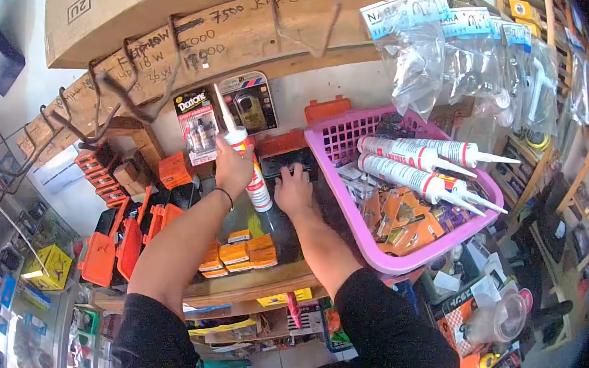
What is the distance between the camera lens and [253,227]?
71.9cm

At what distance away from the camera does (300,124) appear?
2.200 feet

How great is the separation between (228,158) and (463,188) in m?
0.444

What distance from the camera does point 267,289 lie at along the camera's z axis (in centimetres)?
42.8

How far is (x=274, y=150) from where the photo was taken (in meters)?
0.638

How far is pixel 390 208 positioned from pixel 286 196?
24.2 centimetres

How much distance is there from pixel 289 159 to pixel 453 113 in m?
0.690

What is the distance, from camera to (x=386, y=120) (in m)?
0.573

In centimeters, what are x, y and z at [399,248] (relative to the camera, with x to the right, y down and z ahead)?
(16.3, 9.7, 31.2)

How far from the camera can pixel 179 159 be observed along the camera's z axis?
0.585 m

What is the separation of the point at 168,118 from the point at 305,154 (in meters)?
0.439

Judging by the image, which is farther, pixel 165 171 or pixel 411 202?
pixel 165 171

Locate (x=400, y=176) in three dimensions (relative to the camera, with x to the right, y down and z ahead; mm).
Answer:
(206, -15, 408)

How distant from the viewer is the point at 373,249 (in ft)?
0.979

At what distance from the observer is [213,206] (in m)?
0.324

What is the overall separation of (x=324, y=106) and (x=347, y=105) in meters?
0.073

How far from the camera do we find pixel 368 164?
49.3 cm

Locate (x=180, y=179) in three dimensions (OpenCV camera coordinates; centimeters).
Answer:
(-31.7, -1.2, 57.9)

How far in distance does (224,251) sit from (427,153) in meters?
0.440
